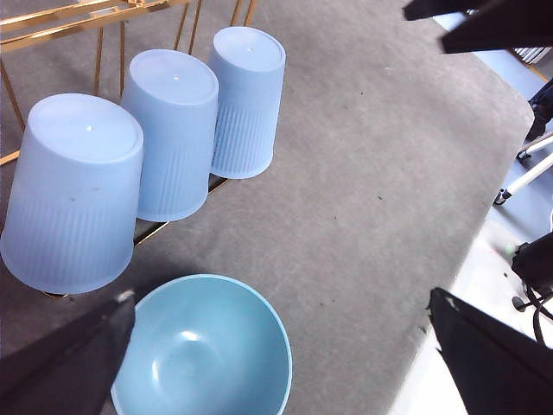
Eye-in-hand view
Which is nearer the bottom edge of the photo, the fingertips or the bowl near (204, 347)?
the bowl near (204, 347)

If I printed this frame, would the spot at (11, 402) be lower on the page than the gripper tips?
yes

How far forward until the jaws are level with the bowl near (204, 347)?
148 mm

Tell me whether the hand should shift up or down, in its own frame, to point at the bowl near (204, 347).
down

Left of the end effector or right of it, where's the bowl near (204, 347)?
left

